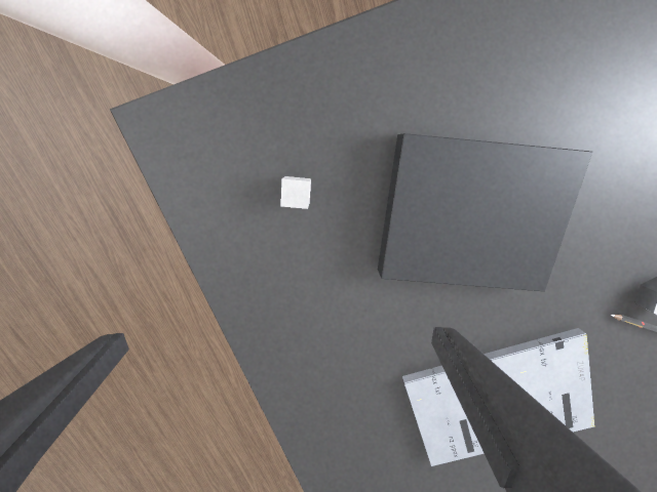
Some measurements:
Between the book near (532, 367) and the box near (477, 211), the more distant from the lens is the book.
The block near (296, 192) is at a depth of 26.5 centimeters.
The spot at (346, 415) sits 37.5 centimeters from the camera.
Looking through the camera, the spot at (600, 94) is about 26.4 centimeters away.
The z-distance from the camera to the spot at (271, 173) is 28.3 centimeters.
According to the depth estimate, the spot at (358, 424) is 37.9 centimeters from the camera.
